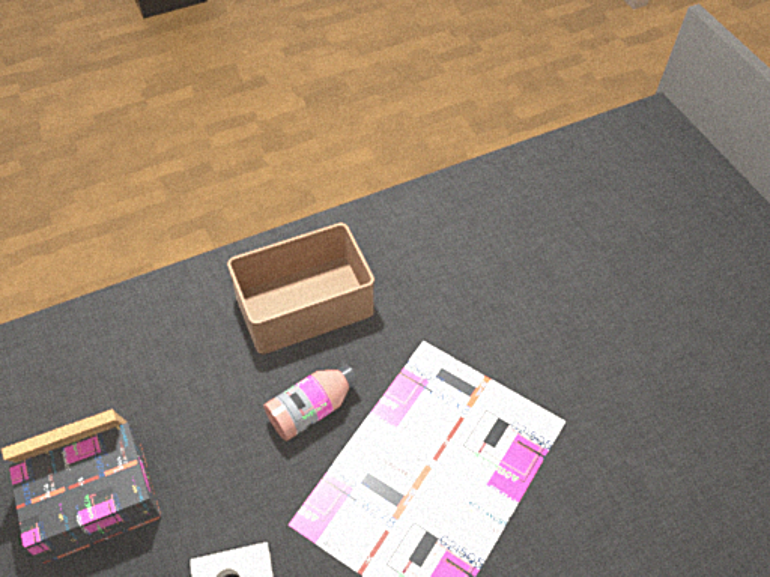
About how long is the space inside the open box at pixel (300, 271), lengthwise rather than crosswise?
Approximately 16.1 centimeters

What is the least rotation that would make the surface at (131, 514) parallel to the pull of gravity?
Approximately 1 degree

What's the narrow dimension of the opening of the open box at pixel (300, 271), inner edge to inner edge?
Approximately 10.4 centimeters

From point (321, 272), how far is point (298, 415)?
Approximately 24.4 centimeters

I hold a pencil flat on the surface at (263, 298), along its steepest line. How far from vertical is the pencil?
Approximately 90 degrees

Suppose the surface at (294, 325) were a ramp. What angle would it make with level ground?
Approximately 90 degrees

